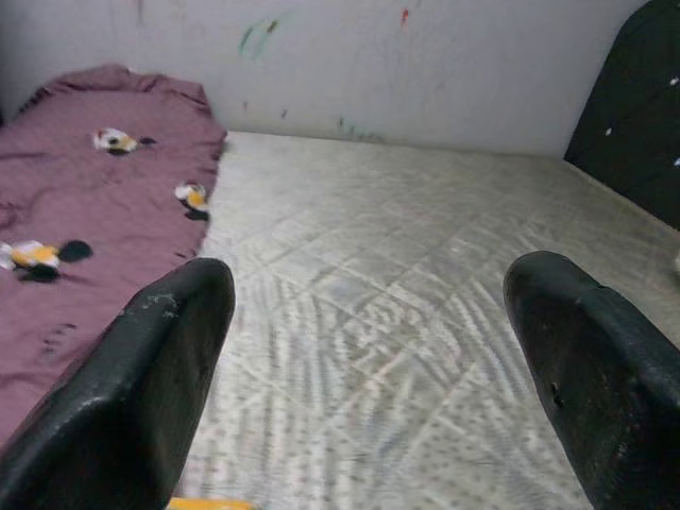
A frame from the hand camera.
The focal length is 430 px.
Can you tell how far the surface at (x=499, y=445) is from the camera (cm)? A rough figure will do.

Close to 51 centimetres.

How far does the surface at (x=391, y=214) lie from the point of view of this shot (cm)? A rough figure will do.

Somewhere near 98 centimetres.

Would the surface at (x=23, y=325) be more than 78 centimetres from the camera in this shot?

no

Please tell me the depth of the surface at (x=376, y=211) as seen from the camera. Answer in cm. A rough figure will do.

97 centimetres from the camera.

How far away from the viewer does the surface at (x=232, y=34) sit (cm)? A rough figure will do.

Close to 116 centimetres.

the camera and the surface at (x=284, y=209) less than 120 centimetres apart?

yes

